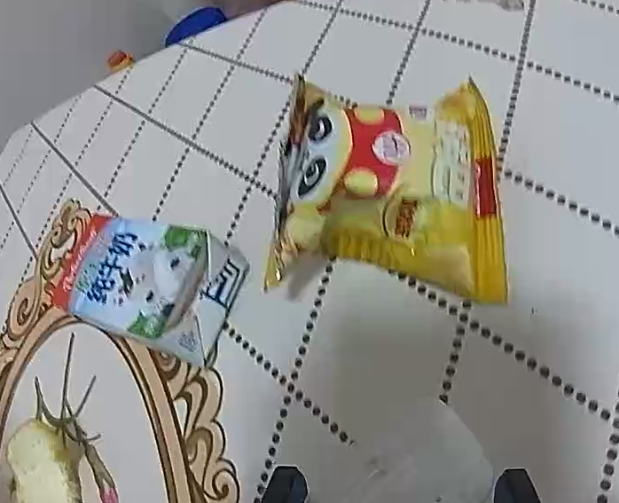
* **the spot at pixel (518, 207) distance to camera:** 7.4 in.
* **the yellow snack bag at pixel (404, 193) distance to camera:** 6.5 in.
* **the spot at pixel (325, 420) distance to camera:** 7.2 in.
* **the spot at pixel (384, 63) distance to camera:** 10.2 in.
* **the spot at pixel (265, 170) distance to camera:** 10.2 in.
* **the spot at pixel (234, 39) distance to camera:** 13.3 in.
